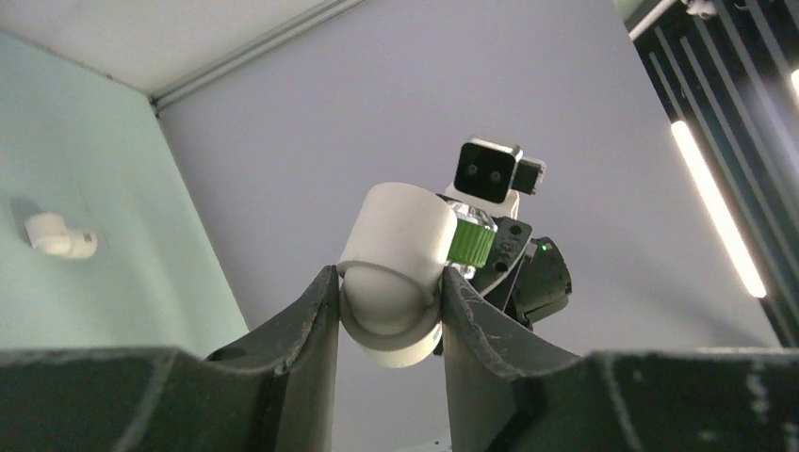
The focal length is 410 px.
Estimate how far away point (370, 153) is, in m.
0.857
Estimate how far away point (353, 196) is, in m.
0.861
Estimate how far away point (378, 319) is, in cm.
11.8
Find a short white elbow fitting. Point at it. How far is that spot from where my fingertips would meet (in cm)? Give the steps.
Where the fingertips would meet: at (395, 275), depth: about 14.9 cm
Short white elbow fitting: at (392, 261), depth: about 11.7 cm
Ahead = object depth - fingertip depth = 11.7 - 14.9 = -3.2 cm
Right of the fingertips: about 0.0 cm
Down from the fingertips: about -0.8 cm
Total distance = sqrt(ahead^2 + right^2 + down^2) = sqrt((-3.2)^2 + 0.0^2 + (-0.8)^2) = 3.3 cm
